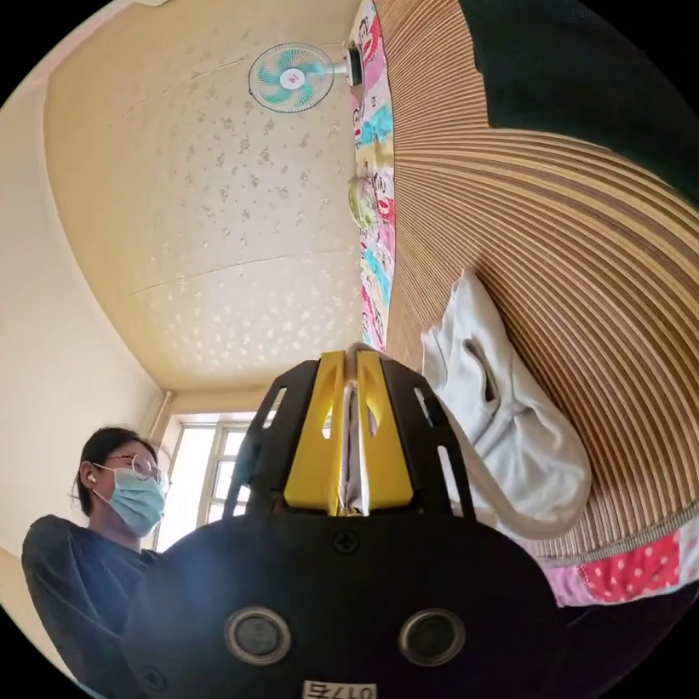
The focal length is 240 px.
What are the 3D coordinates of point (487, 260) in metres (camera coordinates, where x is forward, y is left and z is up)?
(0.286, -0.192, 0.124)

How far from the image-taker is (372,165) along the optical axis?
864 mm

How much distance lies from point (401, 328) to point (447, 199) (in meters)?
0.504

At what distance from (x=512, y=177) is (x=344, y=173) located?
4.299ft

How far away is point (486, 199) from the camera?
0.829 feet

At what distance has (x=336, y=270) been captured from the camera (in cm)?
163.3

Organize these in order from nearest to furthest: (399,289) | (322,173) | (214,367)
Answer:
(399,289)
(322,173)
(214,367)

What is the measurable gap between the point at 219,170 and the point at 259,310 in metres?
1.071

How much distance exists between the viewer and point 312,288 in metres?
1.719

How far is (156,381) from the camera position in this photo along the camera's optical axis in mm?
2320

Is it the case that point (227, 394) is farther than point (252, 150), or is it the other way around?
point (227, 394)

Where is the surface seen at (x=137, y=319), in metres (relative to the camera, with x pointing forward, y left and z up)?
(1.707, 2.011, 0.298)

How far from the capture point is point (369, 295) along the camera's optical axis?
150.8 cm

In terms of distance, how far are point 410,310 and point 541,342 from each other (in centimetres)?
50.7

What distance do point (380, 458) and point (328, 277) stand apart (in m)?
1.704

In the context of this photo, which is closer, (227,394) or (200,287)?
(200,287)

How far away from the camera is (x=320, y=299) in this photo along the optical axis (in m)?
1.793

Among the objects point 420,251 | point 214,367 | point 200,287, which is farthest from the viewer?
point 214,367

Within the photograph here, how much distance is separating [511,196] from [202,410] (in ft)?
9.465

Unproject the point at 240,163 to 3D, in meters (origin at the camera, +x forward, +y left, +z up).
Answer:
(1.067, 0.638, 1.103)

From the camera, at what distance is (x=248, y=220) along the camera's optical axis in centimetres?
132.6

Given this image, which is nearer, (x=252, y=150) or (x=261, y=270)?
(x=252, y=150)

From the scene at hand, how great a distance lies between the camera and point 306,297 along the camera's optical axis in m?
1.772
